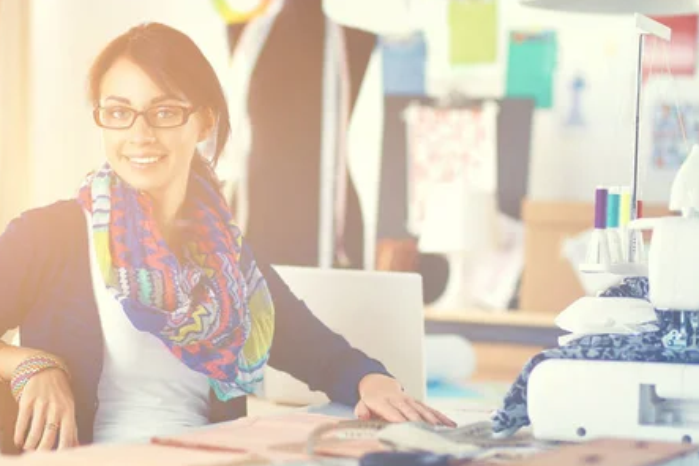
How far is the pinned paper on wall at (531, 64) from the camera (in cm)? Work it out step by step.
Edges: (541, 31), (536, 108)
True span ≈ 29.5 cm
Apparent span = √((541 - 536)² + (108 - 31)²) = 77 px
Focal length ≈ 1400 px
Distance from the camera = focal length · true span / apparent span = 1400 · 29.5 / 77 = 536.4 cm
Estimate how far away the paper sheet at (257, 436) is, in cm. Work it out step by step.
Edges: (152, 441), (339, 418)
True span ≈ 24.4 cm
Apparent span = √((339 - 152)² + (441 - 418)²) = 188 px
Distance from the camera = focal length · true span / apparent span = 1400 · 24.4 / 188 = 181.7 cm
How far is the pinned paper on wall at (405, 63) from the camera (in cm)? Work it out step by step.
Edges: (416, 32), (416, 95)
True span ≈ 24.7 cm
Apparent span = 95 - 32 = 63 px
Distance from the camera = focal length · true span / apparent span = 1400 · 24.7 / 63 = 548.9 cm
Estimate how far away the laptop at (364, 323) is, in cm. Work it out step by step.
Edges: (264, 374), (425, 374)
True span ≈ 28.6 cm
Apparent span = 425 - 264 = 161 px
Distance from the camera = focal length · true span / apparent span = 1400 · 28.6 / 161 = 248.7 cm
